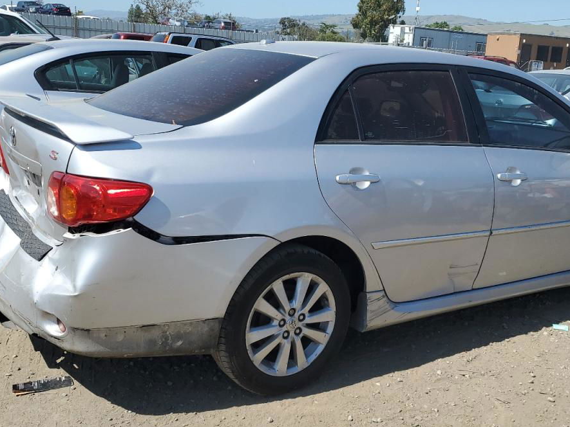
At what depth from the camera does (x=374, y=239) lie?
334cm

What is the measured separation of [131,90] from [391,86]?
144 centimetres

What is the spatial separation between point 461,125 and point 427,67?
383mm

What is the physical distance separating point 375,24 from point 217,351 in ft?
232

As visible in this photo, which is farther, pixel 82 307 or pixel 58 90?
pixel 58 90

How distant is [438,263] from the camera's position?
12.0ft

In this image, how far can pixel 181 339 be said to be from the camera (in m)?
2.94

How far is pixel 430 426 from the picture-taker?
124 inches

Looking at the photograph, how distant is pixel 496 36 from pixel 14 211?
6945 cm

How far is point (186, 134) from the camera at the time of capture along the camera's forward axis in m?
2.97

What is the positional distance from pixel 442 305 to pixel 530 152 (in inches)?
43.9

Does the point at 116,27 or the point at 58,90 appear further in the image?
the point at 116,27

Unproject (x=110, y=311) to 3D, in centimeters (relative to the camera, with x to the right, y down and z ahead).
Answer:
(-72, 41, 279)

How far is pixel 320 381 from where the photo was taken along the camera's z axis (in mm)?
3490

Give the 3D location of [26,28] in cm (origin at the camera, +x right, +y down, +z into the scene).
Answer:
(-483, -346, 1285)

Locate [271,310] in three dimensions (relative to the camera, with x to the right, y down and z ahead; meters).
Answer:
(-0.06, 0.45, 3.13)

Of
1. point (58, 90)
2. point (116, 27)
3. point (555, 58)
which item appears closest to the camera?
point (58, 90)

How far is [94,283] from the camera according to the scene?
2.73 m

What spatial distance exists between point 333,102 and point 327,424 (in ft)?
5.12

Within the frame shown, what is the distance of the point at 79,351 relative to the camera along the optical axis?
285cm

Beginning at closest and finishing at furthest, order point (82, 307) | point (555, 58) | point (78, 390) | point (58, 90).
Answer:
1. point (82, 307)
2. point (78, 390)
3. point (58, 90)
4. point (555, 58)

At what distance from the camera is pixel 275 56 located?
365 centimetres
